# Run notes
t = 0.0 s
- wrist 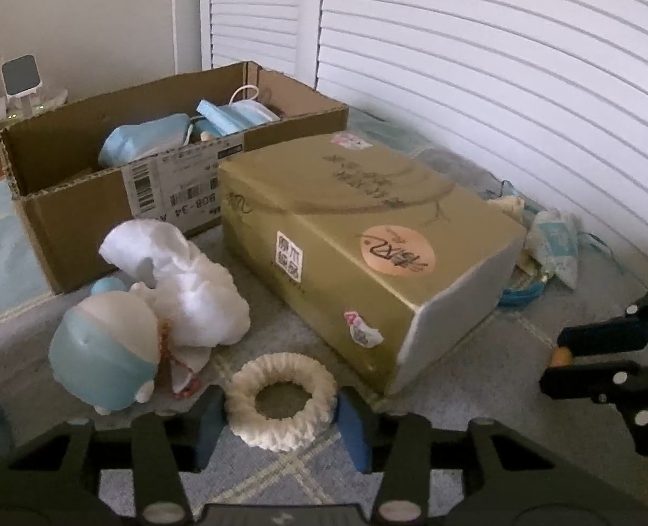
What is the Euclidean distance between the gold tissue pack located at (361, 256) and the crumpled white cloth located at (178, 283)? Roughly 8.0 cm.
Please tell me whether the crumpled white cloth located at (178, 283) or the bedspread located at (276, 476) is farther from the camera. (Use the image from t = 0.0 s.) The crumpled white cloth is farther.
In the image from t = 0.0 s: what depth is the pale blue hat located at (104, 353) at Somewhere near 12.8 cm.
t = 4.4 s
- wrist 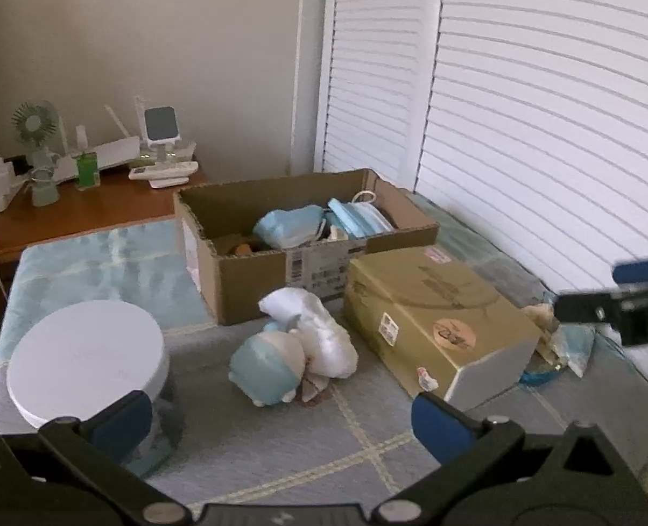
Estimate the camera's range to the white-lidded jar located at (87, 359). Maybe 18.6 cm.
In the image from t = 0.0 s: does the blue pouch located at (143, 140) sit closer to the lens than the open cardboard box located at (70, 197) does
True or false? False.
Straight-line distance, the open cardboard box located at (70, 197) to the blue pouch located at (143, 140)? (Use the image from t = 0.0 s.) 9.8 cm
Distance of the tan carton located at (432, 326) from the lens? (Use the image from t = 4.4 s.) 25.2 cm.
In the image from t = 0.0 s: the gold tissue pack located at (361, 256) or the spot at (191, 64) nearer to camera That's the gold tissue pack located at (361, 256).
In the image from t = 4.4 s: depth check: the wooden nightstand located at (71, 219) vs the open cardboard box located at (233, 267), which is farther It would be the wooden nightstand.
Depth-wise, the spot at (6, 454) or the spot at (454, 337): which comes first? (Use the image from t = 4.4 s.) Pretty sure it's the spot at (6, 454).
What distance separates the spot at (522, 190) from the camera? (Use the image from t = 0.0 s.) Depth: 35.9 cm.
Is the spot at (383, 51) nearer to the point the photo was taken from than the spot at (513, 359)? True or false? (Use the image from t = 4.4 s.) False.
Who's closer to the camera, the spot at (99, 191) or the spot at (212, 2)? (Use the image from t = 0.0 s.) The spot at (99, 191) is closer.
